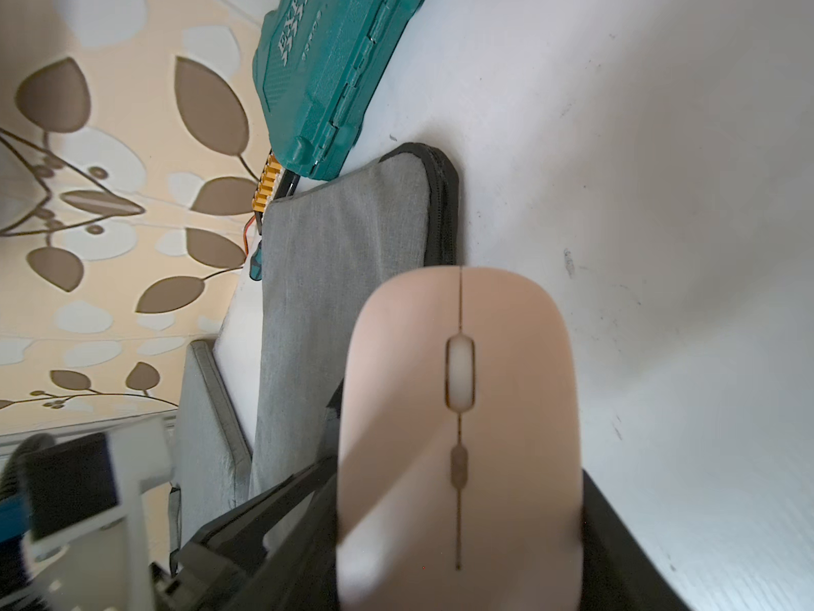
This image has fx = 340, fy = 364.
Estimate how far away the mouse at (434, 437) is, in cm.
7.1
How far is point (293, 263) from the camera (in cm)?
36.7
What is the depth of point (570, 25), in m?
0.199
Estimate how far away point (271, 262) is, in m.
0.403
